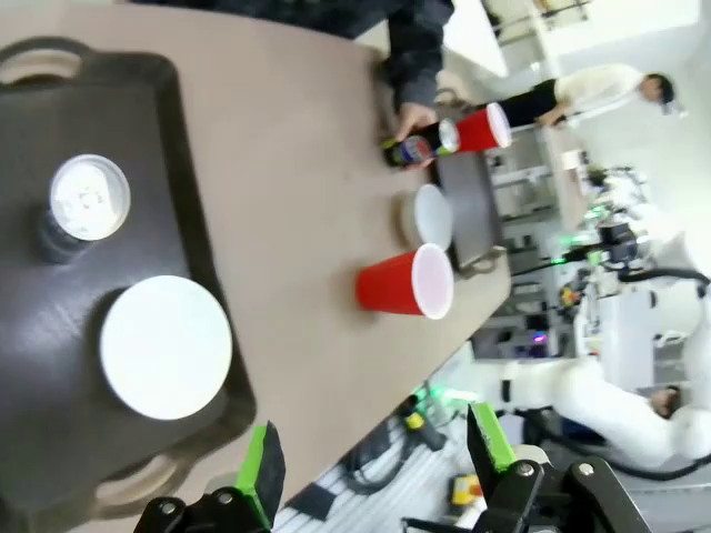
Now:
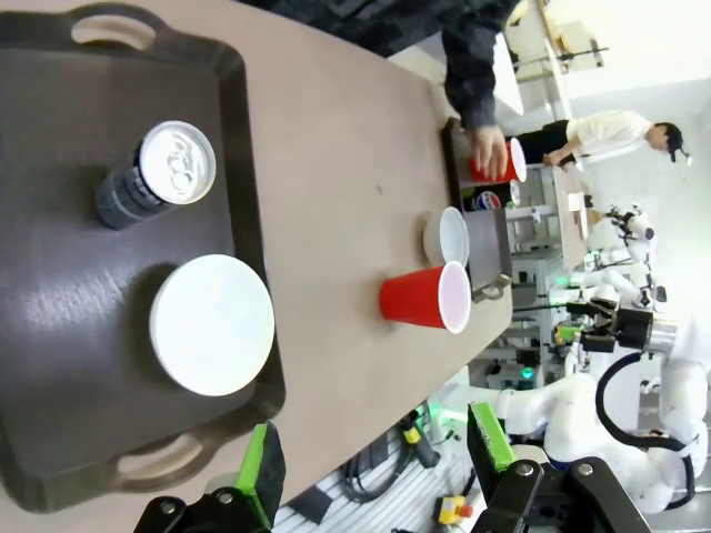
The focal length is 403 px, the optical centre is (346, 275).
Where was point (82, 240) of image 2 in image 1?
[30, 279]
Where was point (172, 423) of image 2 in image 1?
[144, 446]
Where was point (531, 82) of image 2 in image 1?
[516, 43]
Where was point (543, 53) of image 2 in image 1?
[525, 13]
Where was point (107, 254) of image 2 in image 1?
[56, 289]
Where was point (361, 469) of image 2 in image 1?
[363, 461]
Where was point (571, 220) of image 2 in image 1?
[568, 179]
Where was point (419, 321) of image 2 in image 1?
[399, 310]
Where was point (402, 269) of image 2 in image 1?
[379, 255]
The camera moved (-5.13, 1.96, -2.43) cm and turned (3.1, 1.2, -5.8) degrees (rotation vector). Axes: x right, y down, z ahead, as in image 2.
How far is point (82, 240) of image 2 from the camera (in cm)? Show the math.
In image 1: (30, 279)
Lens distortion: too large to triangulate
Depth by eye ≈ 28.0 cm
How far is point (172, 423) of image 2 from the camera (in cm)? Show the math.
In image 1: (144, 446)
Lens distortion: too large to triangulate
Depth by eye ≈ 34.4 cm
